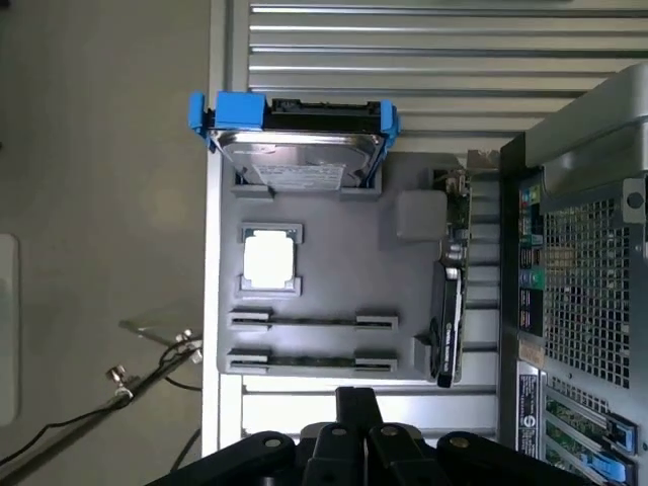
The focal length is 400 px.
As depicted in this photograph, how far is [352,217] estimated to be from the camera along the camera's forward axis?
36.1cm

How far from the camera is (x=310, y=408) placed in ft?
1.198

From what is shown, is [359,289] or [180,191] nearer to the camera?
[359,289]

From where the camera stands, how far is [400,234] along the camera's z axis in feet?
0.744

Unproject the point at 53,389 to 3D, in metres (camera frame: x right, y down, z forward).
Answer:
(-0.827, 0.434, 1.206)

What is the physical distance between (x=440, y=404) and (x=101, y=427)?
1.215 meters

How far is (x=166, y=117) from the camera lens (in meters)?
1.247

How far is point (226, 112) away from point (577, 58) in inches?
13.95

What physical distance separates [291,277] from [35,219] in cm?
125.1

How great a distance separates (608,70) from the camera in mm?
374

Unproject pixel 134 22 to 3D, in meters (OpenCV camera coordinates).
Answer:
(-0.607, -0.723, 1.266)

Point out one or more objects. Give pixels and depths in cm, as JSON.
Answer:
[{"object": "ram", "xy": [312, 360], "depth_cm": 34.8}]

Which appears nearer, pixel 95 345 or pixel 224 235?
pixel 224 235

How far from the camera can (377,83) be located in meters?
0.378

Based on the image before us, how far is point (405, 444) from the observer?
9.9cm

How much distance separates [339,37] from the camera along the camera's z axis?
379 millimetres

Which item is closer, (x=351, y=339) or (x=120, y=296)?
(x=351, y=339)

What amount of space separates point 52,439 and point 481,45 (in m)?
0.565
